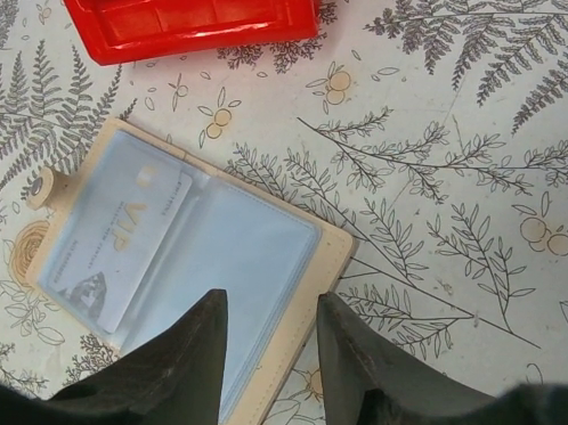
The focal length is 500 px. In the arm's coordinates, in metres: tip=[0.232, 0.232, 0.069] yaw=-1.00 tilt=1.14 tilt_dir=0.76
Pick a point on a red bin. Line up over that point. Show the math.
Red bin: pixel (153, 9)
Spot straight below the gripper: (334, 317)
Offset right in the image: about -0.066 m
Offset up in the image: about 0.138 m
Image right, in the arm's axes = (cos(yaw), sin(yaw)) = (cos(-1.00), sin(-1.00)) = (0.540, -0.841)
Image up, in the arm's axes = (-sin(yaw), cos(yaw)) = (0.841, 0.540)
Move = offset right * image right + offset up * image up = -0.066 * (0.540, -0.841) + 0.138 * (0.841, 0.540) = (0.080, 0.130) m
Goal = tip + move = (0.232, 0.232) + (0.080, 0.130) = (0.312, 0.362) m
Length of the move = sqrt(0.080^2 + 0.130^2) = 0.153 m
Lined up to begin with (within 0.02 m)? 0.153 >= 0.02, so no
